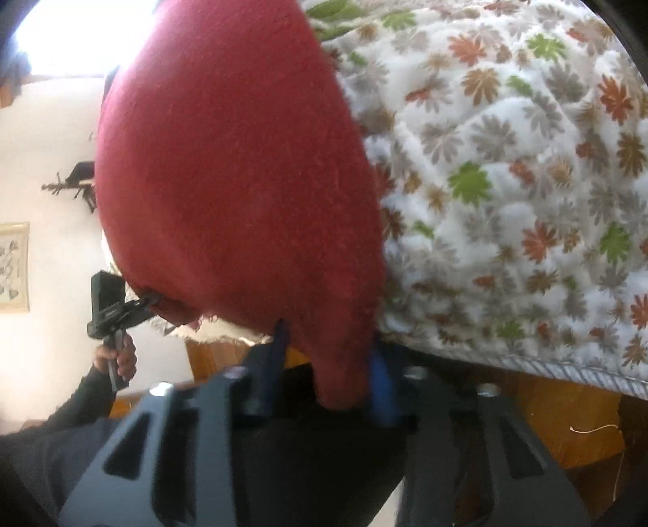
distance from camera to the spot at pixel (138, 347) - 1.6 meters
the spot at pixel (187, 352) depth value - 1.9 meters
